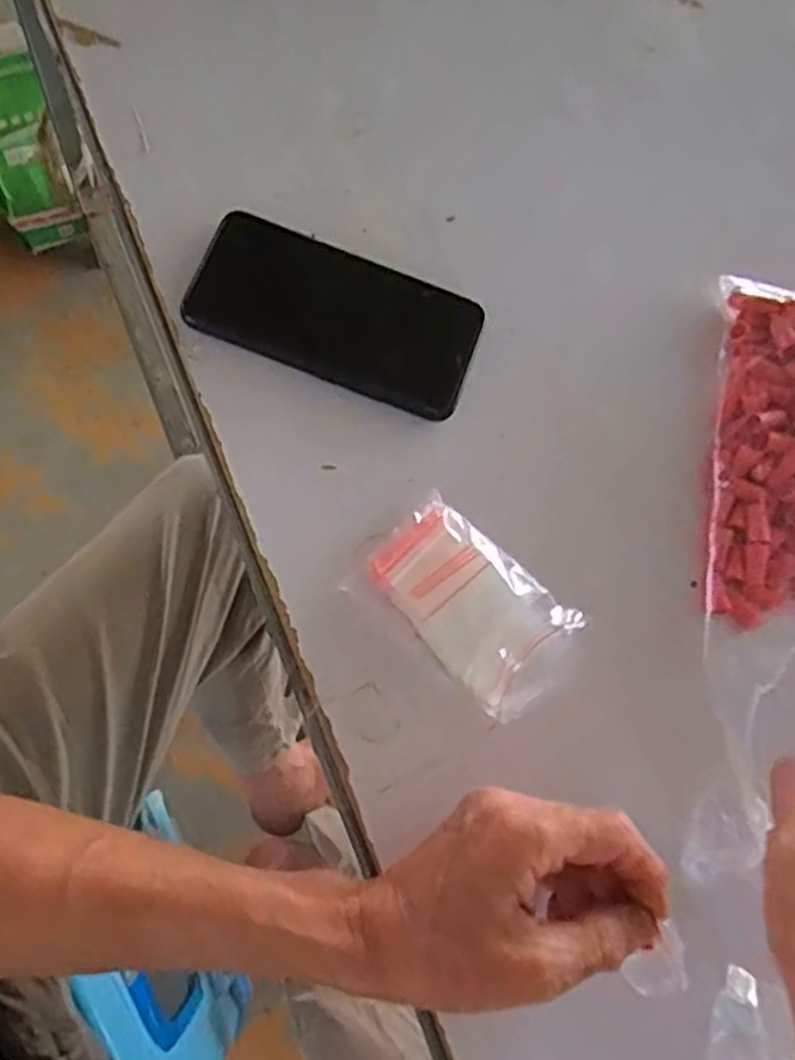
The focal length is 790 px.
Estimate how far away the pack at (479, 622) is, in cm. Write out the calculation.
Opposite edges: (388, 532), (559, 686)
Actual size across the view ≈ 11.6 cm
Size in pixels = sqrt((559 - 388)^2 + (686 - 532)^2) = 230 px
Distance = focal length * actual size / size in pixels = 790 * 11.6 / 230 = 39.8 cm
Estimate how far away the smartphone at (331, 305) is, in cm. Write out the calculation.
Opposite edges: (200, 264), (469, 369)
Actual size across the view ≈ 16.0 cm
Size in pixels = sqrt((469 - 200)^2 + (369 - 264)^2) = 289 px
Distance = focal length * actual size / size in pixels = 790 * 16.0 / 289 = 43.7 cm
